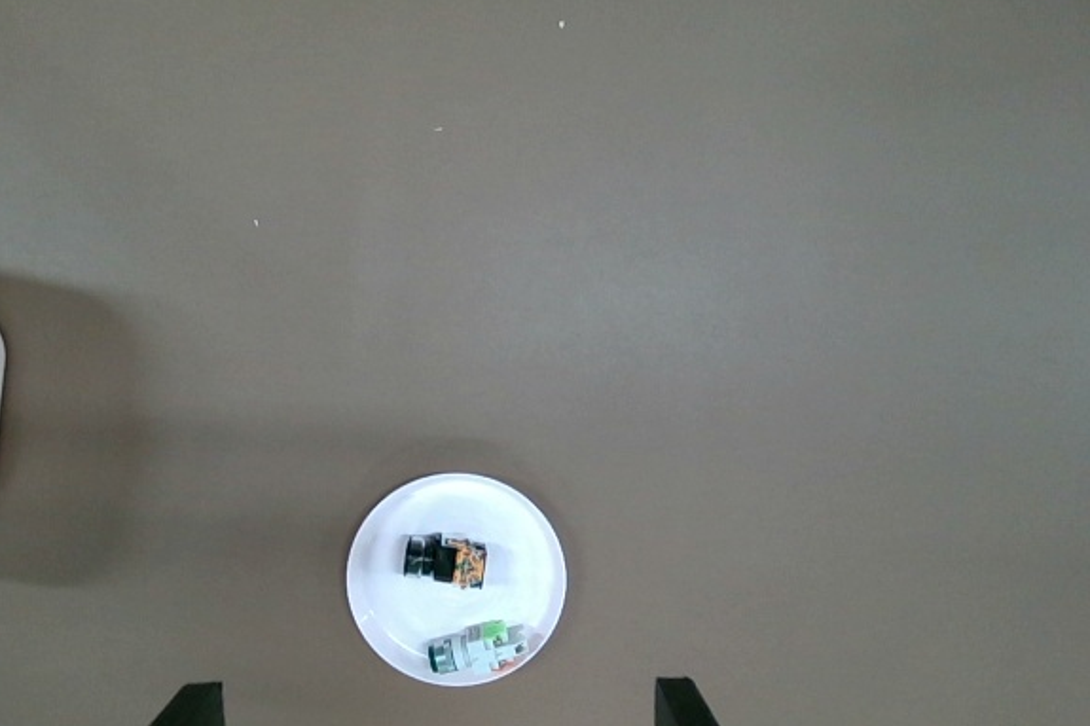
Give your best guess for how wide the white plate is. Measure in cm. Tell me briefly.
About 18.4 cm across.
